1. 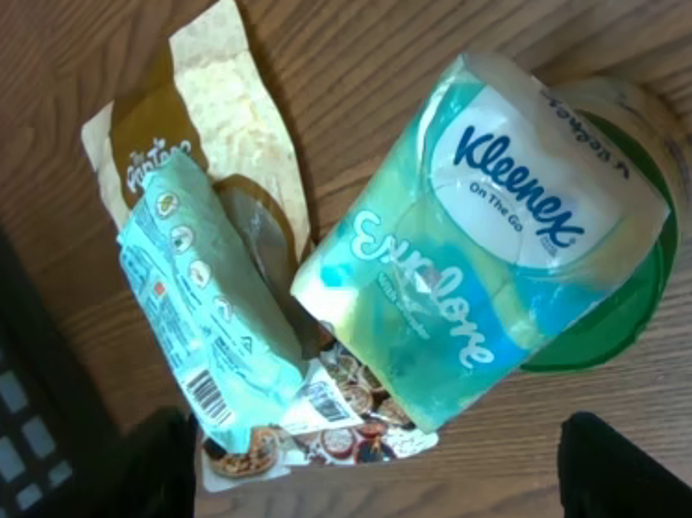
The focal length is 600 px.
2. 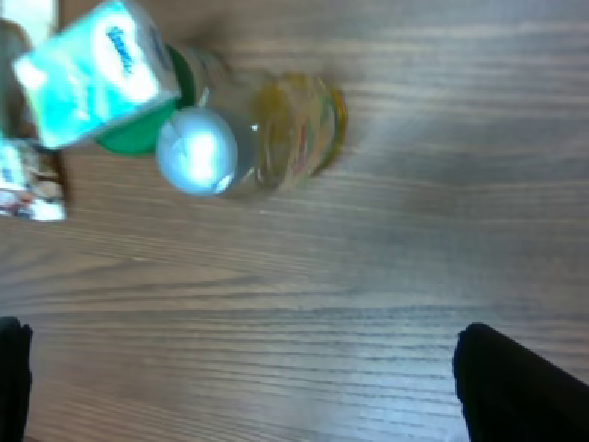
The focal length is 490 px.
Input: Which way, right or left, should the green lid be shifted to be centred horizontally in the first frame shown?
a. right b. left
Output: b. left
